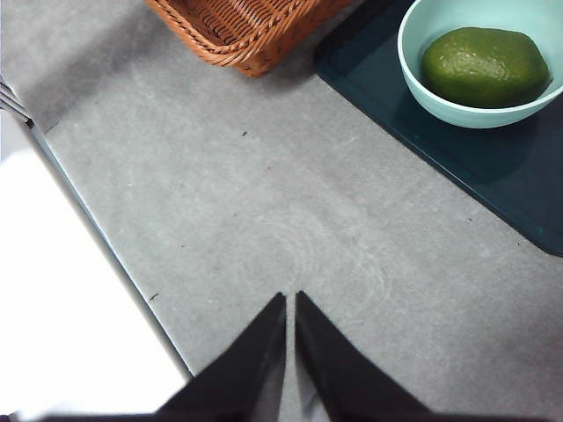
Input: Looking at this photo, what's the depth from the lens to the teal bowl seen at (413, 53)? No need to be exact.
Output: 0.29m.
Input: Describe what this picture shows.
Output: A grey surface seen from above holds a brown woven basket and a dark tray with a pale teal bowl containing a dark green avocado-like fruit, with dark gripper fingers at the bottom edge.
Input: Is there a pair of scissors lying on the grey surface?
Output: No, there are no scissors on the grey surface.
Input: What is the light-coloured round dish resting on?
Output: It is resting on a dark tray.
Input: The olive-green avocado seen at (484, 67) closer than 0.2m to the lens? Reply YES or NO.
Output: NO.
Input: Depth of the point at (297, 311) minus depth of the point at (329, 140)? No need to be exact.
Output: -0.23m.
